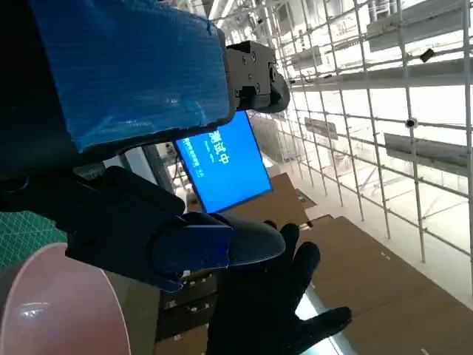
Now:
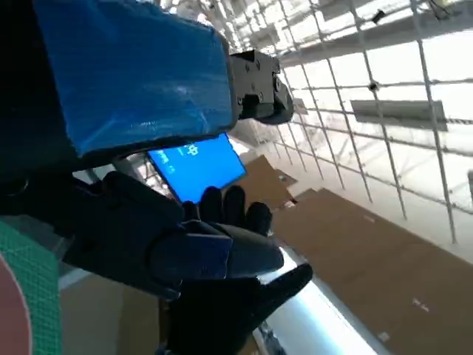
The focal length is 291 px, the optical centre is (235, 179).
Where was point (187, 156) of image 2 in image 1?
[218, 163]
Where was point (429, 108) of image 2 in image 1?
[466, 154]
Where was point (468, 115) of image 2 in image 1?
out of view
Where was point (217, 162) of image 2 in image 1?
[246, 174]
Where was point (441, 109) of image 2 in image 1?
out of view
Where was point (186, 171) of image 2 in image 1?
[214, 178]
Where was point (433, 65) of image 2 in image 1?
out of view
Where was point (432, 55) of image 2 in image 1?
out of view
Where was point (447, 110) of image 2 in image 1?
out of view
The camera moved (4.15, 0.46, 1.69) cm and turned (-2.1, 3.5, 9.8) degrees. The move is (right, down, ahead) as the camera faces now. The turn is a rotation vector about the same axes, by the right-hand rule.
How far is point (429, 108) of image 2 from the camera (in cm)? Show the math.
Same point in image 1: (466, 154)
Lens distortion: small
With the camera's turn undone = (466, 154) rotated by (2.1, -3.5, -9.8) degrees = (432, 109)
Parallax in x = 432 - 429 = 3 px, too small to triangulate
Depth ≈ 257.5 cm
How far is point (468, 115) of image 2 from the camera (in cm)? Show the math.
Same point in image 1: out of view, so can't triangulate
Depth ≈ 228.1 cm
